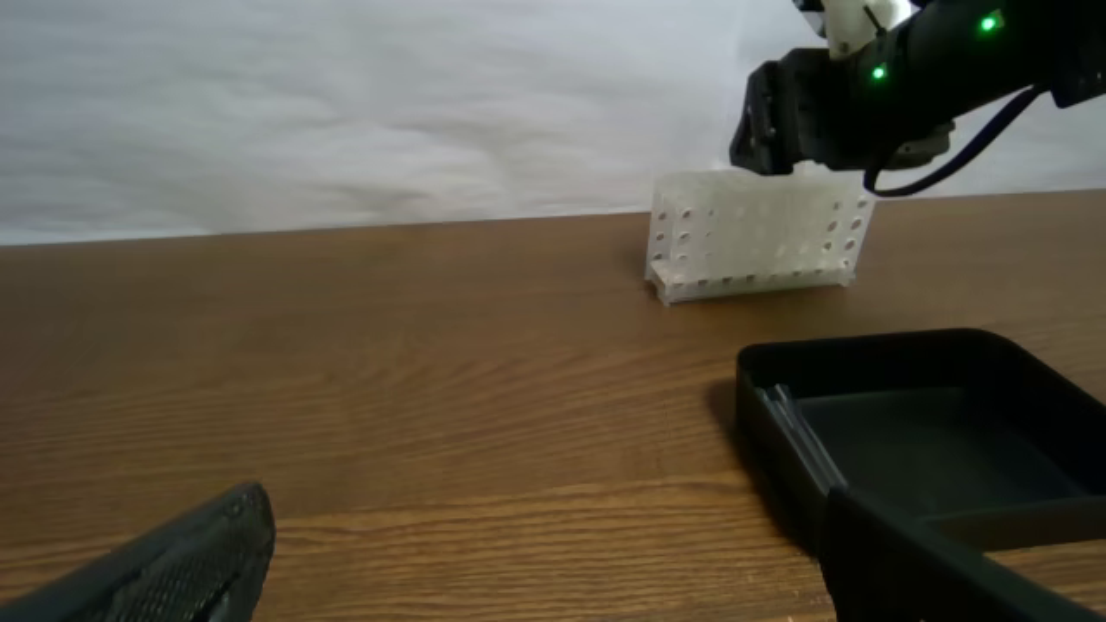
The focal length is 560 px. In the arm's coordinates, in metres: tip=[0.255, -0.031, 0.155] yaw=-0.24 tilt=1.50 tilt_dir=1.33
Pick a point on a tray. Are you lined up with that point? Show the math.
Tray: at (759, 374)
Going straight down, the gripper lands: below the picture
Offset right in the picture: about 0.124 m
Offset up in the picture: about 0.231 m
Picture right, in the arm's axes = (cos(yaw), sin(yaw)) = (cos(-0.24), sin(-0.24)) = (0.971, -0.238)
Picture up, in the arm's axes = (-sin(yaw), cos(yaw)) = (0.238, 0.971)
Move = offset right * picture right + offset up * picture up = 0.124 * (0.971, -0.238) + 0.231 * (0.238, 0.971) = (0.175, 0.195) m
New position = tip + move = (0.255, -0.031) + (0.175, 0.195) = (0.430, 0.164) m
Length of the move = sqrt(0.175^2 + 0.195^2) = 0.262 m
Lined up (within 0.02 m)? 0.262 >= 0.02, so no
